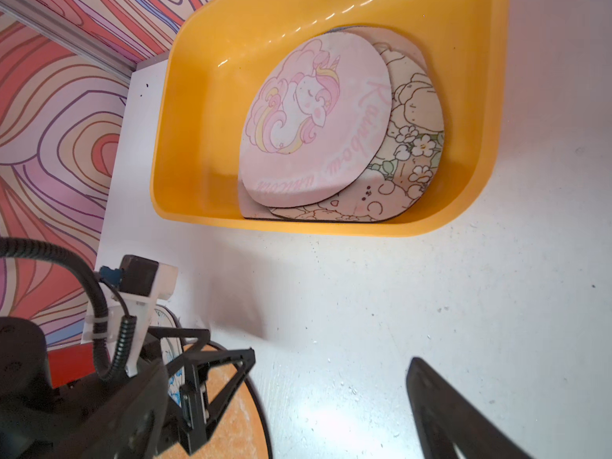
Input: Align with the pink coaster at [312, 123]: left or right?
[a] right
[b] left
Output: [a] right
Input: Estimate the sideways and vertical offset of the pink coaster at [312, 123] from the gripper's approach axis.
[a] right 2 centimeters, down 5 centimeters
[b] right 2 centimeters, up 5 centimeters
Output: [b] right 2 centimeters, up 5 centimeters
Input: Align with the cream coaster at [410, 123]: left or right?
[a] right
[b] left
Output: [a] right
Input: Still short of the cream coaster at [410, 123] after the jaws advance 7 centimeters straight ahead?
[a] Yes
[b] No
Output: [a] Yes
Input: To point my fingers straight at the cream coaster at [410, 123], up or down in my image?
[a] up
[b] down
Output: [a] up
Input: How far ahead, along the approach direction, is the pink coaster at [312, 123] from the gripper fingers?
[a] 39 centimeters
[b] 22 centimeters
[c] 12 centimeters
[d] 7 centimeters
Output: [b] 22 centimeters
